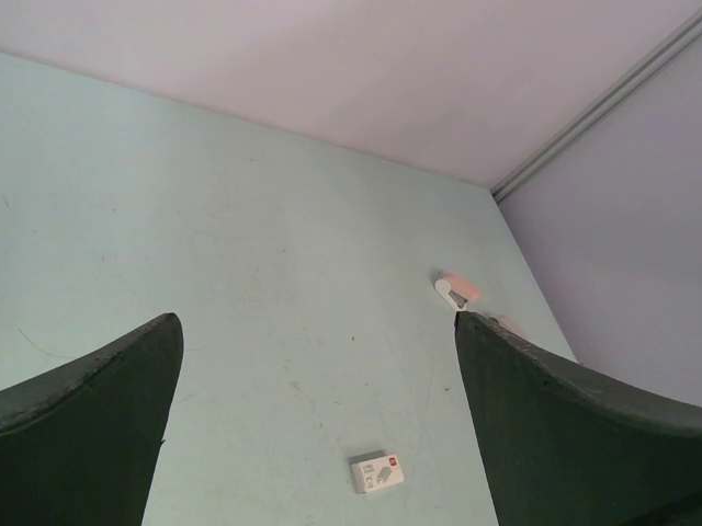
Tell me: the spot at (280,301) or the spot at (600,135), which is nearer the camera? The spot at (280,301).
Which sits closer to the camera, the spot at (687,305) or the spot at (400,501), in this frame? The spot at (400,501).
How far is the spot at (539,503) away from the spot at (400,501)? Approximately 481 millimetres.
